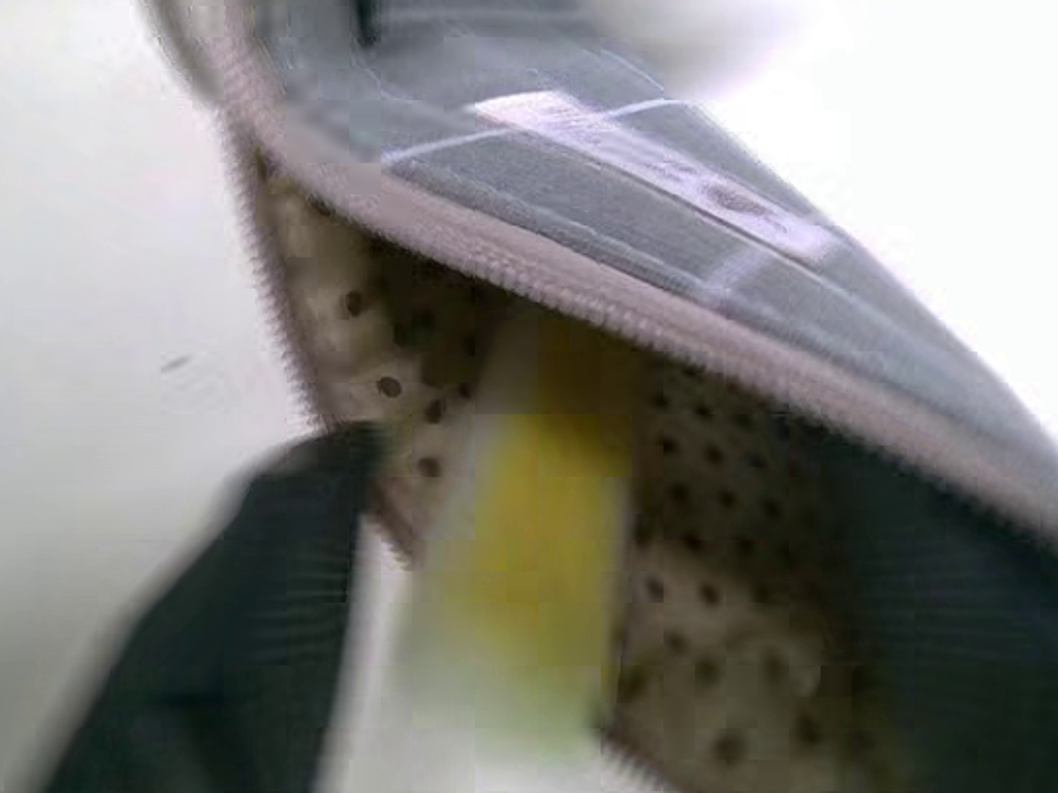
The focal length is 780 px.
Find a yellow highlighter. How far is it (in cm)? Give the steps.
Pixel: (513, 505)
Edge pixels: (443, 509), (622, 554)
Size in the image = √((622 - 443)² + (554 - 509)²) = 185 px
Real size ≈ 2.3 cm
Distance from the camera = focal length · real size / size in the image = 780 · 2.3 / 185 = 9.7 cm
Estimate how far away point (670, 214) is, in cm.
8.9
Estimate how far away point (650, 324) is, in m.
0.070
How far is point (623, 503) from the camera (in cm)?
9.9
